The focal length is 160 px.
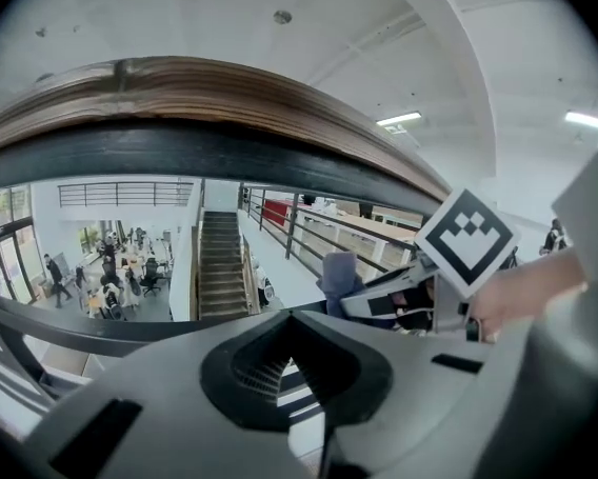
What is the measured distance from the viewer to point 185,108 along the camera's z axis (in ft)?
0.441

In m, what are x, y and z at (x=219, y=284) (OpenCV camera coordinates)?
(-2.188, 1.277, 4.046)

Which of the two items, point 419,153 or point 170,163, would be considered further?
point 419,153

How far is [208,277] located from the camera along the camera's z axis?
4.028 m

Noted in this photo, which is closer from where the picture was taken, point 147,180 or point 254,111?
point 254,111

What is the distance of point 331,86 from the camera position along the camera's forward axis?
2690 mm

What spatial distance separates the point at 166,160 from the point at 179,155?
0.059ft

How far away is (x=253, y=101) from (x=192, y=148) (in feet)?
0.299

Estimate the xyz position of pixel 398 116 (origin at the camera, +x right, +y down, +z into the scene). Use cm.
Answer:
(211.9, -253.9, 251.8)

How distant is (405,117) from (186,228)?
5247 mm

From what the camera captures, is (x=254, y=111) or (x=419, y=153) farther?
(x=419, y=153)

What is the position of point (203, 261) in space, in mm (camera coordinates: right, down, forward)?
(-2796, 675, 4228)

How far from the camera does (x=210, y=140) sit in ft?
0.478

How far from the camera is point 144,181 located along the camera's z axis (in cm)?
412.4

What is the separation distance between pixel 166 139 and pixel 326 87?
4303mm

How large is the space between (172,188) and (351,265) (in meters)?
6.812

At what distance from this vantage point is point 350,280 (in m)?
0.217

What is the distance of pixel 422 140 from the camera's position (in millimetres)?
3366

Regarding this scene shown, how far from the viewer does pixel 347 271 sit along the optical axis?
21.8cm

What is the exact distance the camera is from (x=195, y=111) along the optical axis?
0.137 meters

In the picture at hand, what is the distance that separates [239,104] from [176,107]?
0.088m
